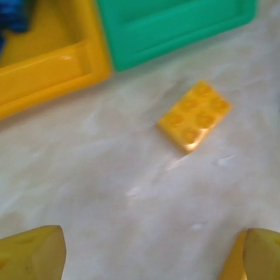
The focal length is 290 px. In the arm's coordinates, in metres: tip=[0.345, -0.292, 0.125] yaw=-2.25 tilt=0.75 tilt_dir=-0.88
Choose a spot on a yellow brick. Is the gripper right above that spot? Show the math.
Yellow brick: pixel (193, 114)
Where the gripper would land: (125, 229)
Error right in the image ≈ 0.045 m
Error up in the image ≈ 0.078 m
Image right, in the arm's axes = (cos(yaw), sin(yaw)) = (cos(-2.25), sin(-2.25)) = (-0.628, -0.778)
Image up, in the arm's axes = (-sin(yaw), cos(yaw)) = (0.778, -0.628)
Move = error right · image right + error up · image up = 0.045 · (-0.628, -0.778) + 0.078 · (0.778, -0.628) = (0.032, -0.084) m
New position = tip + move = (0.345, -0.292) + (0.032, -0.084) = (0.377, -0.376) m
Length of the move = √(0.032² + (-0.084)²) = 0.090 m
Lined up (within 0.02 m)? 0.090 ≥ 0.02, so no
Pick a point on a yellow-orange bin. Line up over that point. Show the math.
Yellow-orange bin: pixel (11, 83)
Where the gripper would land: (125, 229)
Error right in the image ≈ -0.072 m
Error up in the image ≈ 0.083 m
Image right, in the arm's axes = (cos(yaw), sin(yaw)) = (cos(-2.25), sin(-2.25)) = (-0.628, -0.778)
Image up, in the arm's axes = (-sin(yaw), cos(yaw)) = (0.778, -0.628)
Move = error right · image right + error up · image up = -0.072 · (-0.628, -0.778) + 0.083 · (0.778, -0.628) = (0.110, 0.004) m
New position = tip + move = (0.345, -0.292) + (0.110, 0.004) = (0.455, -0.288) m
Length of the move = √(0.110² + 0.004²) = 0.110 m
Lined up before the move (within 0.02 m)? 0.110 ≥ 0.02, so no
